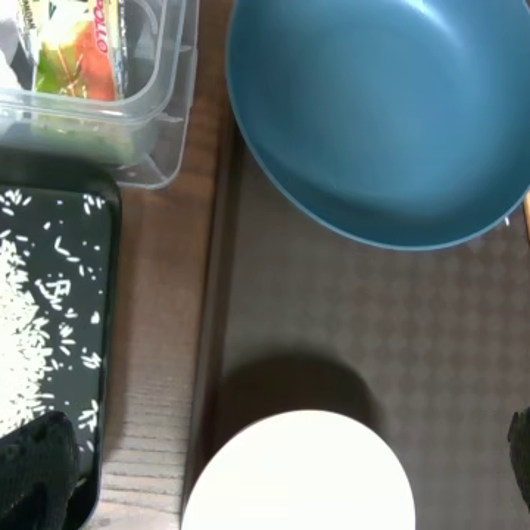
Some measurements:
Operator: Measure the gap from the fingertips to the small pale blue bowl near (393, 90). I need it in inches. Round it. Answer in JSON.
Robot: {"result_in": 11}
